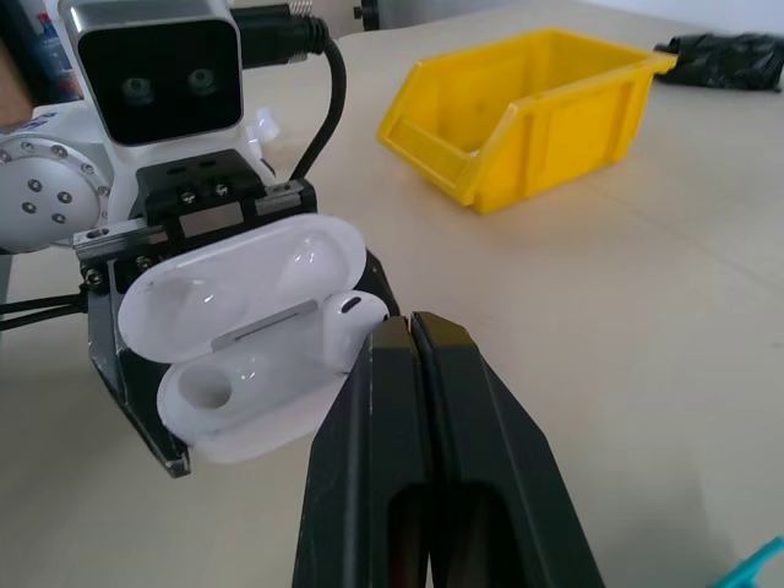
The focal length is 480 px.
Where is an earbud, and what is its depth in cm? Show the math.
Location: (355, 312)
Endpoints: (323, 356), (366, 293)
Size in pixels = √((366 - 323)² + (356 - 293)²) = 76 px
True size ≈ 1.8 cm
Depth = focal length × true size / size in pixels = 480 × 1.8 / 76 = 11.4 cm
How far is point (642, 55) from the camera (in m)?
0.333
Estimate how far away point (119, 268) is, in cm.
14.1
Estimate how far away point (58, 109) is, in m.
0.228
